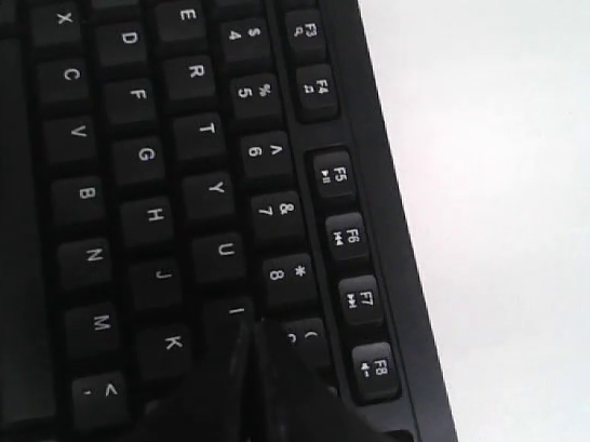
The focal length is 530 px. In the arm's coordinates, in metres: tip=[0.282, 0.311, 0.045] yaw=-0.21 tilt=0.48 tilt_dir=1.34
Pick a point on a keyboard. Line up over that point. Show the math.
Keyboard: pixel (116, 162)
Where the gripper would land: (245, 373)
Error right in the picture ≈ -0.039 m
Error up in the picture ≈ 0.059 m
Picture right, in the arm's axes = (cos(yaw), sin(yaw)) = (cos(-0.21), sin(-0.21)) = (0.978, -0.208)
Picture up, in the arm's axes = (-sin(yaw), cos(yaw)) = (0.208, 0.978)
Move = error right · picture right + error up · picture up = -0.039 · (0.978, -0.208) + 0.059 · (0.208, 0.978) = (-0.026, 0.066) m
New position = tip + move = (0.282, 0.311) + (-0.026, 0.066) = (0.256, 0.377) m
Distance to move = √((-0.026)² + 0.066²) = 0.071 m
Lined up before the move (within 0.02 m)? 0.071 ≥ 0.02, so no
